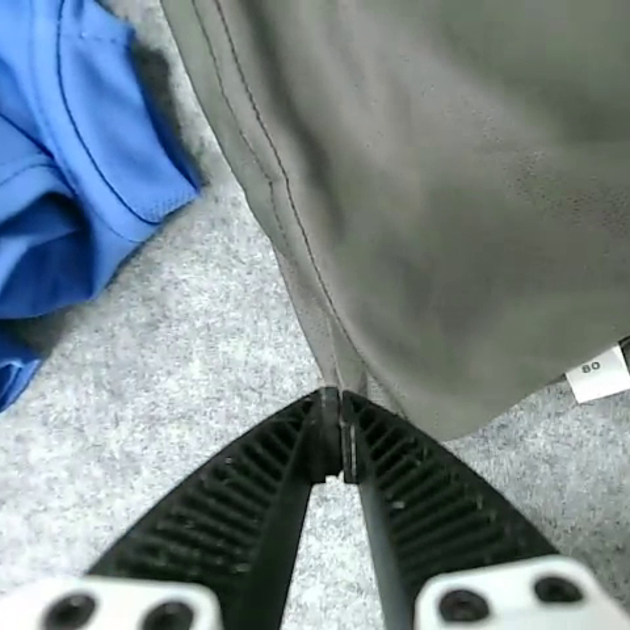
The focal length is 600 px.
Is the small white label more than 0.03m wide, edge to edge? Return a boolean.
false

